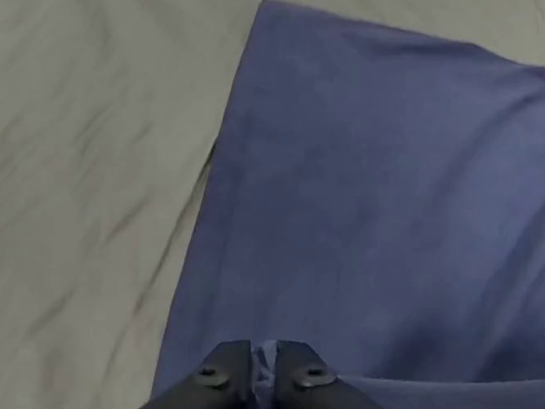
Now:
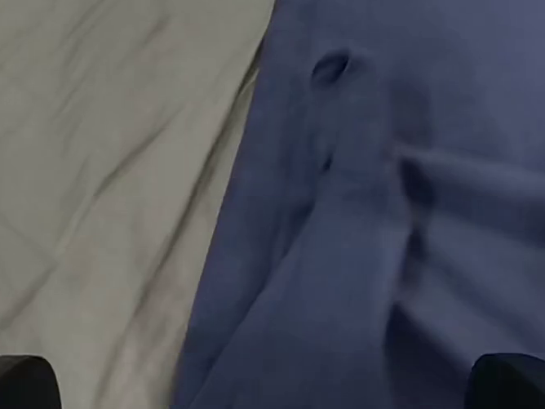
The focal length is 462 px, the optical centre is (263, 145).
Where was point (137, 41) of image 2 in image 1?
[130, 140]
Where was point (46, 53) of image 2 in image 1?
[65, 145]
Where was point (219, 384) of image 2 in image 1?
[188, 351]
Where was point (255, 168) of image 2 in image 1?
[210, 223]
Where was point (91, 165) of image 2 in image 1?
[102, 220]
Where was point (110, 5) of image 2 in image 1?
[109, 114]
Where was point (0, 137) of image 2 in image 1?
[36, 199]
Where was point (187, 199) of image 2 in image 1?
[166, 242]
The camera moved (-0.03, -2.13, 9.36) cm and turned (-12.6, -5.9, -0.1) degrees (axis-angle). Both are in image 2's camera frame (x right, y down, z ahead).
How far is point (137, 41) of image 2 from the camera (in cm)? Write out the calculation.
In image 1: (130, 140)
Lens distortion: small
Corrected for the turn = (130, 140) rotated by (12.6, 5.9, 0.1) degrees = (178, 38)
Shift in x = 178 − 137 = 41 px
Pixels from centre = 178 − 263 = -85 px
Depth = (focal length × move right − pixels from centre × move ahead) ÷ shift = (462 × (-0.03) − (-85) × 9.36) ÷ 41 = (-13.86 − (-795.6)) ÷ 41 = 781.74 ÷ 41 = 19.1 cm
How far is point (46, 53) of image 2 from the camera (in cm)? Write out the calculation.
In image 1: (65, 145)
Lens distortion: too large to triangulate
Estimated depth ≈ 18.8 cm
